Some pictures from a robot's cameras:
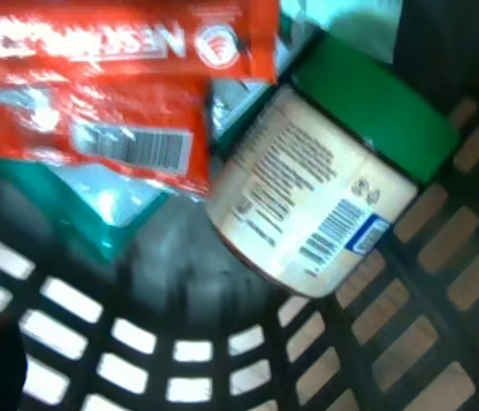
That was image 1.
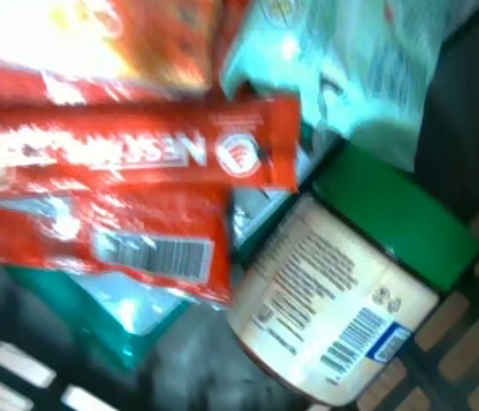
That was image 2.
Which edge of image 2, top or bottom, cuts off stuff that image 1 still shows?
bottom
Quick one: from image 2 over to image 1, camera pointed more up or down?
down
